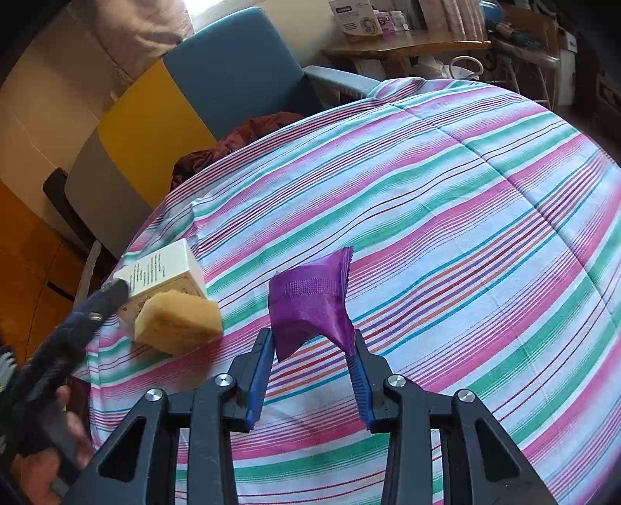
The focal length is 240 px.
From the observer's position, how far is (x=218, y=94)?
580 mm

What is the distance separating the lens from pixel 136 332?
163mm

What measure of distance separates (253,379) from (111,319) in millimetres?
397

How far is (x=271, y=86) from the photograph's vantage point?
23.63 inches

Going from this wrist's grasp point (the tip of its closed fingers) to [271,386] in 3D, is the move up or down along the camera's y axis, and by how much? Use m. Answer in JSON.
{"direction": "down", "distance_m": 0.047}

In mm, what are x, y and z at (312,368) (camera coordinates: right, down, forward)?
(2, 67, 155)

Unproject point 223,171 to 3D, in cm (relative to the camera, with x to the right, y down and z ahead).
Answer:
(-13.7, -16.1, 34.2)

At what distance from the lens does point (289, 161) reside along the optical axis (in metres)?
0.290

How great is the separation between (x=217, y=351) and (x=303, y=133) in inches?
12.55

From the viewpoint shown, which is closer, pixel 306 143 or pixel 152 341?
pixel 152 341

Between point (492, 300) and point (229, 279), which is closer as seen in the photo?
point (492, 300)

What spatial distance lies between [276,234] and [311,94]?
0.696 m

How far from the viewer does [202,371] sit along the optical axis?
18.9cm

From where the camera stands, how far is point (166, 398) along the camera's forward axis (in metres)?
0.064

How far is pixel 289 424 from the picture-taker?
0.457 feet

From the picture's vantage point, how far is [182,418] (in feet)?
0.200

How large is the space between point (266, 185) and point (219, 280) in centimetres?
13.1

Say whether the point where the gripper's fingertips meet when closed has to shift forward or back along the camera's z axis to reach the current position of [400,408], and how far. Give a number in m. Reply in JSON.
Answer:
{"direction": "back", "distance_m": 0.067}

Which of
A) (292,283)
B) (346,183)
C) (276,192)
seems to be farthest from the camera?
(276,192)

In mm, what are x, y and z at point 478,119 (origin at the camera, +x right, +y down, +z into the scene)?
(222, -199, 204)

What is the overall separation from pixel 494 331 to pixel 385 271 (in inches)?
3.56

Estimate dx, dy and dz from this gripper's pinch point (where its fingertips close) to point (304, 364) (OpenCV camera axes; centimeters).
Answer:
(-0.4, 2.8, 2.9)

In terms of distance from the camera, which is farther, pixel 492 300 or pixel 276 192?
pixel 276 192

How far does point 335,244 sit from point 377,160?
115mm

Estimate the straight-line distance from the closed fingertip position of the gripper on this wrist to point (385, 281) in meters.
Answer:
0.071

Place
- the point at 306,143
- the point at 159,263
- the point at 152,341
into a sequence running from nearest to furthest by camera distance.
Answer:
the point at 152,341
the point at 159,263
the point at 306,143

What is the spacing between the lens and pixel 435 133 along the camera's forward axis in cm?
21.8
